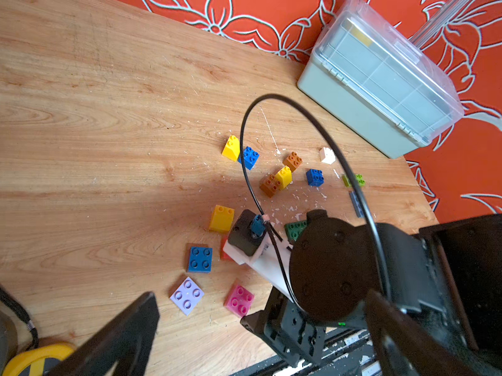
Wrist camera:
Would the camera flash's light be stronger by the time it reached the green brick located at (291, 229) than at the lilac brick located at (188, 294)?
Answer: no
If the gripper were lined up over the lilac brick located at (188, 294) but meant to reach the green brick located at (291, 229), which way should it shift in the image, left or right?
Answer: right
Of the yellow tape measure located at (31, 363) and the lilac brick located at (188, 294), how many sit further left in the photo than the lilac brick located at (188, 294): none or one?
Answer: one
If you rotated this photo by 180 degrees, would the green brick located at (291, 229) be the higher of the two, compared with the yellow tape measure located at (31, 363)?
Answer: no
Would sliding the green brick located at (291, 229) rightward in the image start closing the horizontal gap to the yellow tape measure located at (31, 363)?
Answer: no
